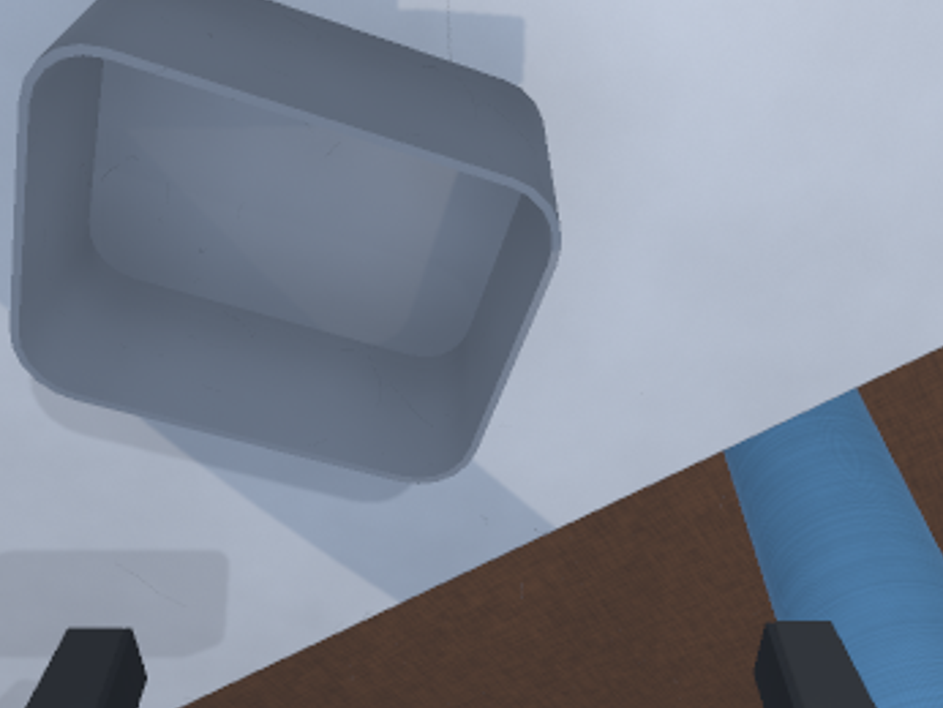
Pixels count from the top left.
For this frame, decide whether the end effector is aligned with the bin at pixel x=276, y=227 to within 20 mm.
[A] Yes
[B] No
[B]
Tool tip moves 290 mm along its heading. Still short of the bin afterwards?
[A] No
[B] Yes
[A]
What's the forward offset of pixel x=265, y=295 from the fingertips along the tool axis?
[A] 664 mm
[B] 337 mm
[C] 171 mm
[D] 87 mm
[C]
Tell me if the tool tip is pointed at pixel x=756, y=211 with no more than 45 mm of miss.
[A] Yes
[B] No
[B]
